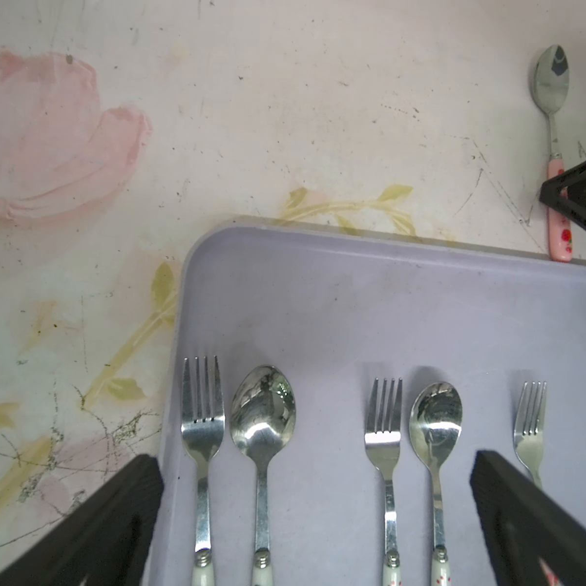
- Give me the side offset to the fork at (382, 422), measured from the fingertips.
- 42 millimetres right.
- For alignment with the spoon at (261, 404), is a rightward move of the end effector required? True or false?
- False.
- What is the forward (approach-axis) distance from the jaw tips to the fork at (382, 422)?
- About 90 millimetres.
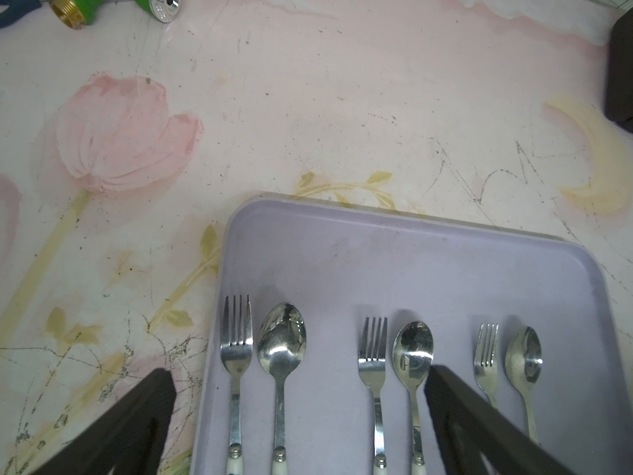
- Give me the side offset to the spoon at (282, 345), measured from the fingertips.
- 14 millimetres left.
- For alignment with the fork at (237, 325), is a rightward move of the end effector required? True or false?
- False.
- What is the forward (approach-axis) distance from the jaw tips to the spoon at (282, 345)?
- About 78 millimetres.
